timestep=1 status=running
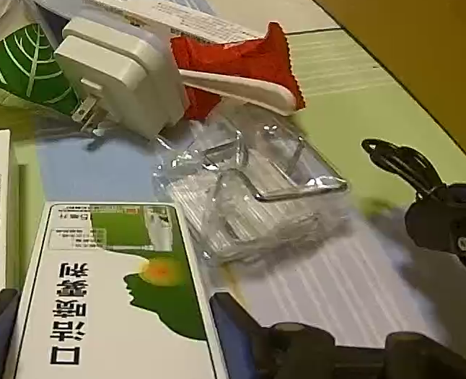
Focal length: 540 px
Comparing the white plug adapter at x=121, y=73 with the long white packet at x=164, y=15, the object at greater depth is the long white packet.
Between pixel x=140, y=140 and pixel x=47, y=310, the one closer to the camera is pixel x=47, y=310.
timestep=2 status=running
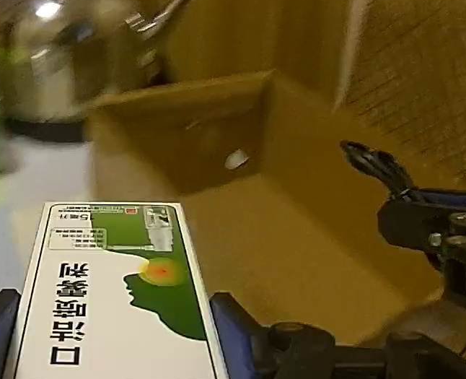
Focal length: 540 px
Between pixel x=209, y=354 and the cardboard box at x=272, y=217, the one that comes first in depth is pixel x=209, y=354.
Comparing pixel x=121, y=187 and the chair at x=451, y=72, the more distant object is the chair at x=451, y=72.
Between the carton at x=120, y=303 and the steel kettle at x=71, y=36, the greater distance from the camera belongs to the steel kettle.
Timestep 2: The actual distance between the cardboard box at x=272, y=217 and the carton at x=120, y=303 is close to 439 mm.
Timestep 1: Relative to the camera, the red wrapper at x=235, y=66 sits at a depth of 263 mm.
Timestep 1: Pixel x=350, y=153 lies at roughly 300 mm from the camera.
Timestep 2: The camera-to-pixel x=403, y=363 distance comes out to 91 mm.
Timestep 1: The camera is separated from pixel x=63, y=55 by 253 mm.
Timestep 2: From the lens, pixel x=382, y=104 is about 960 mm away.
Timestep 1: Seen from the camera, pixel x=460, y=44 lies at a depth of 289 mm.
